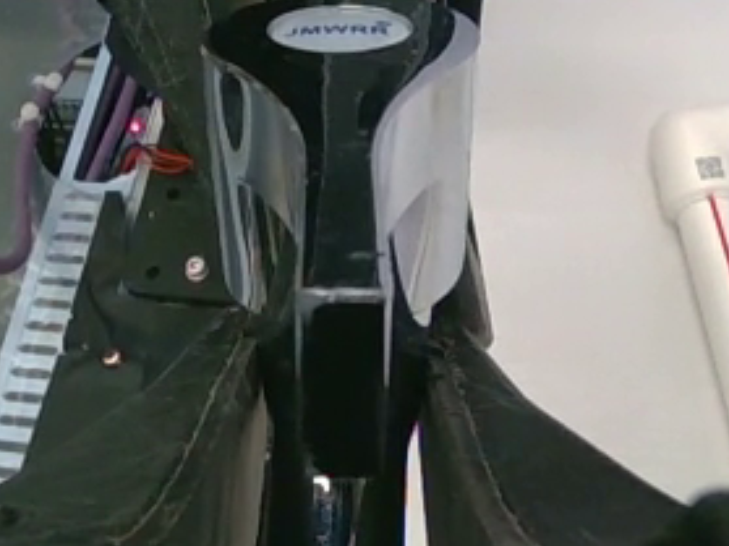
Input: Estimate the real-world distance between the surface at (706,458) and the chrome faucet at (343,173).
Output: About 33.2 cm
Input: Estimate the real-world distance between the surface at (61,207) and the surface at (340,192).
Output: About 39.5 cm
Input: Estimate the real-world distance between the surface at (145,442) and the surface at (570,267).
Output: About 36.3 cm
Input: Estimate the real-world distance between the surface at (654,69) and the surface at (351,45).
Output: About 39.6 cm
